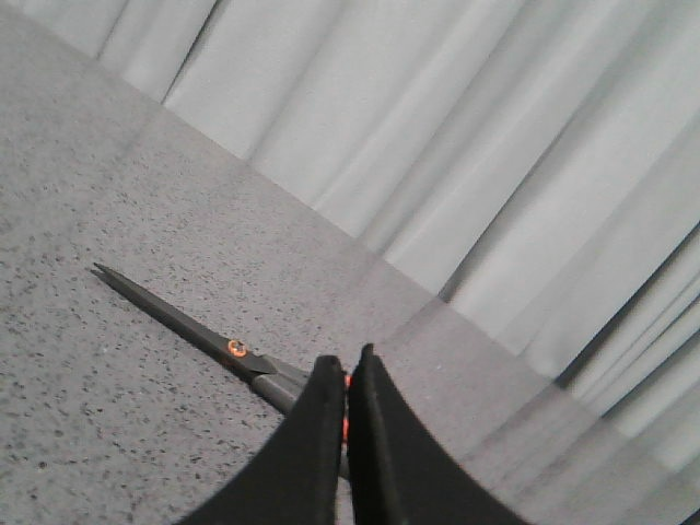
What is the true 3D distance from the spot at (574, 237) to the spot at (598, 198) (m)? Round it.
0.05
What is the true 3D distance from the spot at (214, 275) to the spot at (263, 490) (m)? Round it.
0.29
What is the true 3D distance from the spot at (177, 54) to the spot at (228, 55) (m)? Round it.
0.05
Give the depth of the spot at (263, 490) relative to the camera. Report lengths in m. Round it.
0.07
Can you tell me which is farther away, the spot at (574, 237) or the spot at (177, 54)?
spot at (574, 237)
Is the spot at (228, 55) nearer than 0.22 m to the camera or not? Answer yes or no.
No.
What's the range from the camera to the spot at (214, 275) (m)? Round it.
0.35
